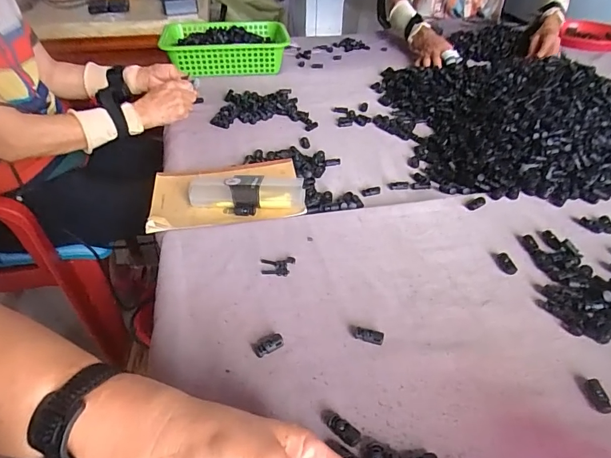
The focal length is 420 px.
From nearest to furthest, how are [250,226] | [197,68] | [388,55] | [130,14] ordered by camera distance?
1. [250,226]
2. [197,68]
3. [388,55]
4. [130,14]

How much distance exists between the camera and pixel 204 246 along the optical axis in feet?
1.656

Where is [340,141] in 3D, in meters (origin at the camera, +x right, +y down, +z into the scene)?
(0.066, -0.164, 0.778)

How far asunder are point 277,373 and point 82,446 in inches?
6.53

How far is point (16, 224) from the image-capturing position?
66.6 cm

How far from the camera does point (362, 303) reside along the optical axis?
44.3 cm

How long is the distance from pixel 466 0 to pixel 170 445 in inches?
59.06

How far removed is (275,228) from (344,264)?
105mm

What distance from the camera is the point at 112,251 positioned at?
2.629 feet

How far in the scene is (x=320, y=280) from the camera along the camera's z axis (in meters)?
0.467

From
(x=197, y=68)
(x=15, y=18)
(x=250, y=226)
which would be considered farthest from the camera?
(x=197, y=68)

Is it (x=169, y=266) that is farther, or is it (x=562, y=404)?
(x=169, y=266)

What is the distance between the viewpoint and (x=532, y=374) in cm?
37.7

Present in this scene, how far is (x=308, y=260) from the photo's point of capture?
0.490m

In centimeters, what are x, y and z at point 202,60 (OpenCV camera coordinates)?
(-25.3, -41.1, 101.4)

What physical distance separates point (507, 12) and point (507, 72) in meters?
0.661

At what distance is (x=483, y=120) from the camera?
2.393 ft

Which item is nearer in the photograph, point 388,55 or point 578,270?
point 578,270

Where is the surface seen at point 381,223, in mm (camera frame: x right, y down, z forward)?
(101, -8, 552)

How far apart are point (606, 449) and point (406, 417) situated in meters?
0.157

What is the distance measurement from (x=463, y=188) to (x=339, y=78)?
1.791ft

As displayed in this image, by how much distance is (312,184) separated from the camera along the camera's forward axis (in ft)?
2.126
